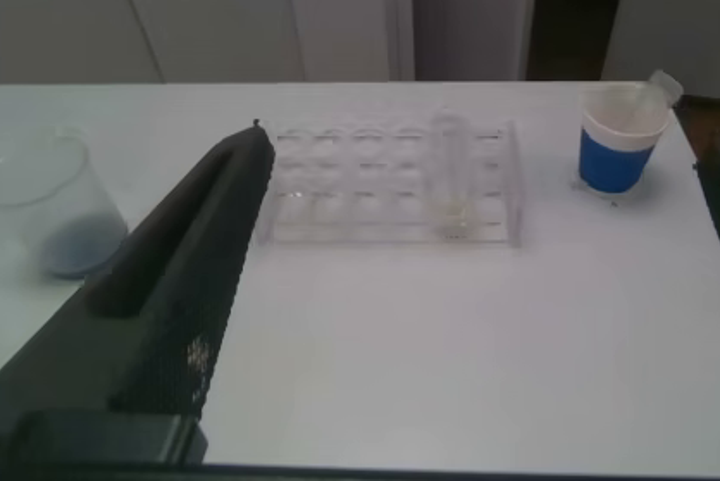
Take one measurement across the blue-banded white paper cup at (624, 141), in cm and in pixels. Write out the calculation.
Real span ≈ 10.2 cm
Opposite edges: (621, 191), (628, 83)
Span in the image = √((628 − 621)² + (191 − 83)²) = 108 px
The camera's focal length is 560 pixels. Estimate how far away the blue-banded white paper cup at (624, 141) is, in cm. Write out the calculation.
Depth = focal length × real span / span in the image = 560 × 10.2 / 108 = 52.9 cm
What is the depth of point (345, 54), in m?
1.30
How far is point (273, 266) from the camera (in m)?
0.49
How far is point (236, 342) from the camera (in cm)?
44.1
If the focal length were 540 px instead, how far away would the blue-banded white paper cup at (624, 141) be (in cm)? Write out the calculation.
Depth = focal length × real span / span in the image = 540 × 10.2 / 108 = 51.0 cm
